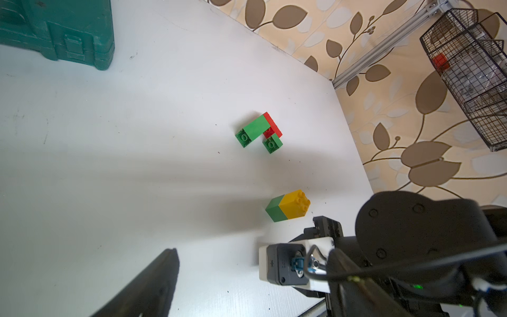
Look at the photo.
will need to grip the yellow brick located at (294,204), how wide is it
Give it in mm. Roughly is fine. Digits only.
47
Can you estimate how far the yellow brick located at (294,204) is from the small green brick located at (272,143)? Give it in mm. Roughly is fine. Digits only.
144
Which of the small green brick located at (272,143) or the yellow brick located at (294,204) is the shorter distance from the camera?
yellow brick
